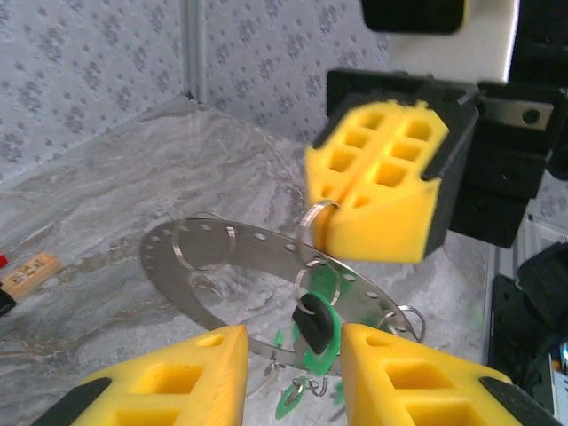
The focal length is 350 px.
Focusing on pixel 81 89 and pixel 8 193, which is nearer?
pixel 8 193

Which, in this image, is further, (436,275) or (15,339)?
(436,275)

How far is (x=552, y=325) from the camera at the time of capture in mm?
385

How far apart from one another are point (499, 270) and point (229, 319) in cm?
43.4

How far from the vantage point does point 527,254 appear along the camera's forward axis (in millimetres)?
592

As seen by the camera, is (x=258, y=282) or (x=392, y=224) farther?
(x=258, y=282)

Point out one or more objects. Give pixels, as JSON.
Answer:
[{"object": "grey keyring", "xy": [223, 263]}]

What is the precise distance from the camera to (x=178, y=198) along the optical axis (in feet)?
1.857

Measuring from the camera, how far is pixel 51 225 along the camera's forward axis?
488 millimetres

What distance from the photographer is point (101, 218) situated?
0.510m

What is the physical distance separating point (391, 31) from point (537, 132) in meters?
0.072

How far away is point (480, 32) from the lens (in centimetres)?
13.6

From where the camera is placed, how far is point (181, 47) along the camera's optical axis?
0.792 m

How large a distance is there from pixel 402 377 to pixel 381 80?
12.9cm

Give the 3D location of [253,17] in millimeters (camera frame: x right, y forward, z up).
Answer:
(-72, 715, 406)

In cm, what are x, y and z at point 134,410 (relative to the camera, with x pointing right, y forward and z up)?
(-2.6, 5.8, -3.3)

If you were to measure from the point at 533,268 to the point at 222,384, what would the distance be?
17.73 inches

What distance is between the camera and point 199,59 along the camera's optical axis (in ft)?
2.676
